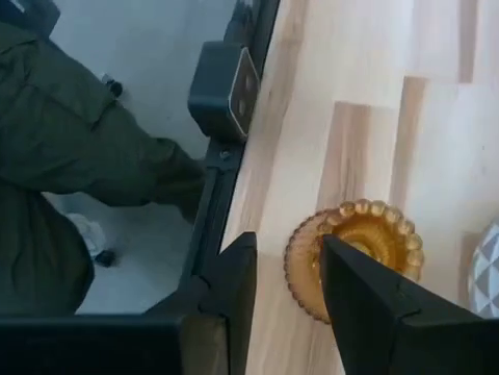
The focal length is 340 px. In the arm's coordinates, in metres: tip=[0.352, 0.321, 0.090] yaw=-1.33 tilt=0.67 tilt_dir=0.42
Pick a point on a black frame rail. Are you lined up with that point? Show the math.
Black frame rail: pixel (218, 190)
Going straight down, the gripper lands at: (298, 267)
Gap right in the picture: about -0.048 m
Gap up in the picture: about 0.048 m
Picture right, in the arm's axes = (cos(yaw), sin(yaw)) = (cos(-1.33), sin(-1.33)) = (0.238, -0.971)
Picture up, in the arm's axes = (-sin(yaw), cos(yaw)) = (0.971, 0.238)
Move = gap right * picture right + gap up * picture up = -0.048 * (0.238, -0.971) + 0.048 * (0.971, 0.238) = (0.035, 0.058) m
Target = tip + move = (0.352, 0.321) + (0.035, 0.058) = (0.387, 0.379) m
Distance to move = sqrt(0.035^2 + 0.058^2) = 0.068 m
Lined up (within 0.02 m)? 0.068 >= 0.02, so no
